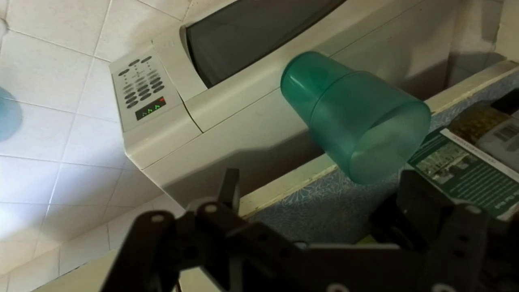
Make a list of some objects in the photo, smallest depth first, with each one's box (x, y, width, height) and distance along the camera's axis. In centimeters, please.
1. green plastic cup: [281, 52, 150, 132]; 23.3 cm
2. green box: [408, 128, 111, 92]; 31.5 cm
3. white microwave oven: [110, 0, 346, 206]; 32.6 cm

